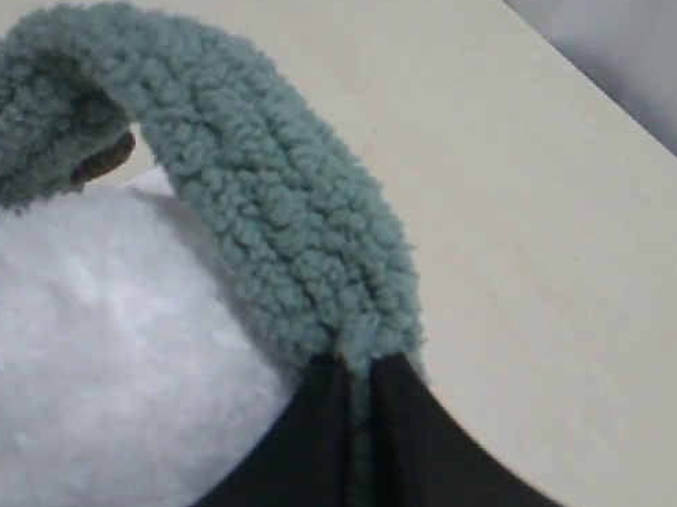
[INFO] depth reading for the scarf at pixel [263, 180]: 12 centimeters
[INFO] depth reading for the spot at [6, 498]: 11 centimeters
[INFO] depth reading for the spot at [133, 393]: 11 centimeters
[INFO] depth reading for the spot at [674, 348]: 36 centimeters
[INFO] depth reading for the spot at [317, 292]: 12 centimeters
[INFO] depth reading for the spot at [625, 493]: 32 centimeters
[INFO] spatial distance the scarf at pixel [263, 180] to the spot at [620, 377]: 29 centimeters
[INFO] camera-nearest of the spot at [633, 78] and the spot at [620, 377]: the spot at [620, 377]
